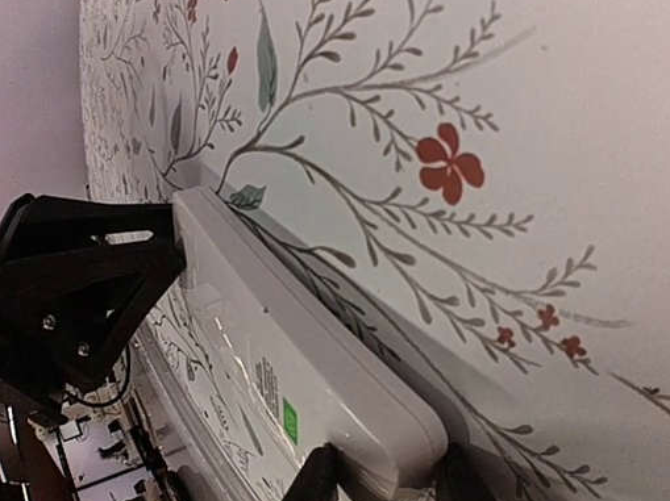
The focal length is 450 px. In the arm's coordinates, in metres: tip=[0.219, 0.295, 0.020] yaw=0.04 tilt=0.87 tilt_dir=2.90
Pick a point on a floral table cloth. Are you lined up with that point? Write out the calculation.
Floral table cloth: pixel (514, 133)
Spot straight below the gripper: (385, 464)
Error right in the picture ≈ 0.023 m
Error up in the picture ≈ 0.072 m
Picture right, in the arm's axes = (cos(yaw), sin(yaw)) = (cos(0.04), sin(0.04)) = (0.999, 0.040)
Picture up, in the arm's axes = (-sin(yaw), cos(yaw)) = (-0.040, 0.999)
Move = error right * picture right + error up * picture up = 0.023 * (0.999, 0.040) + 0.072 * (-0.040, 0.999) = (0.020, 0.073) m
New position = tip + move = (0.219, 0.295) + (0.020, 0.073) = (0.239, 0.368) m
Length of the move = sqrt(0.020^2 + 0.073^2) = 0.076 m
Lined up (within 0.02 m)? 0.076 >= 0.02, so no
